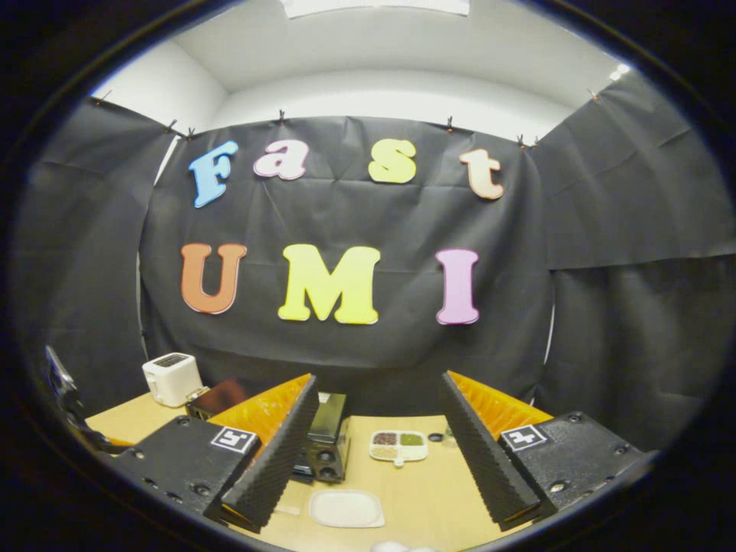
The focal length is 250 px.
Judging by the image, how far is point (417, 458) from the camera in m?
0.473

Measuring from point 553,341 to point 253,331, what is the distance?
3.911 feet

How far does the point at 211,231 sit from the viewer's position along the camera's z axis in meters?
0.835

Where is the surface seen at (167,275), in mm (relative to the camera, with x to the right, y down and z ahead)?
(-865, -8, 790)

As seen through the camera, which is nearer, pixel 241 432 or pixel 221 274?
pixel 241 432

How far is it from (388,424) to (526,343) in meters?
0.653

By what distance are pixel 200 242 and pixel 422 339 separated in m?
0.974

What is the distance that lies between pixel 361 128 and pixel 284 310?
3.216ft

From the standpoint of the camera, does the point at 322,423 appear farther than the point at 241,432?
Yes

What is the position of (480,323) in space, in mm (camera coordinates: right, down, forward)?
(429, 206, 852)

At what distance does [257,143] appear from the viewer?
89.8 centimetres

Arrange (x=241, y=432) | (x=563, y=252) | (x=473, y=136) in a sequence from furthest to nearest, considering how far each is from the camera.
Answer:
(x=473, y=136) → (x=563, y=252) → (x=241, y=432)

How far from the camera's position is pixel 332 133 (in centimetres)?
93.3

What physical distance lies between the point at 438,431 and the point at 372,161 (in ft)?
3.914

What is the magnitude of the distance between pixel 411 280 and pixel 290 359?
54.4cm

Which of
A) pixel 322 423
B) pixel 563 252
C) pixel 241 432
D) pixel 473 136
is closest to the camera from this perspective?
pixel 241 432

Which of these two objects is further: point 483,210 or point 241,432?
point 483,210

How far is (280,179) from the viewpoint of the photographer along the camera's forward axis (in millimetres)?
888

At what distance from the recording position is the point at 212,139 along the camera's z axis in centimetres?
86.9

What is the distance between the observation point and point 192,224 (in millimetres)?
831

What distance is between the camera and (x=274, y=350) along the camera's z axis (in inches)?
31.34

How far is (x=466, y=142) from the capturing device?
3.167 ft

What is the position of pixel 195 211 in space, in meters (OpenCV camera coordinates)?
(-0.755, -0.321, 0.838)
